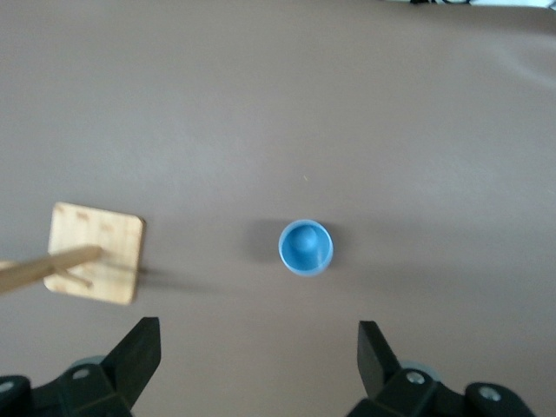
<question>How far do you reckon the spot at 480,58 is from the spot at 422,283? Report lengths in centimeters. Digits only.</question>
<answer>40</answer>
<question>What distance separates the spot at 410,254 from the camera? Report lengths in centimeters. Digits only.</question>
<answer>60</answer>
<question>Would the spot at 422,283 be more than 30 cm from the camera in this shot?</question>
<answer>yes</answer>
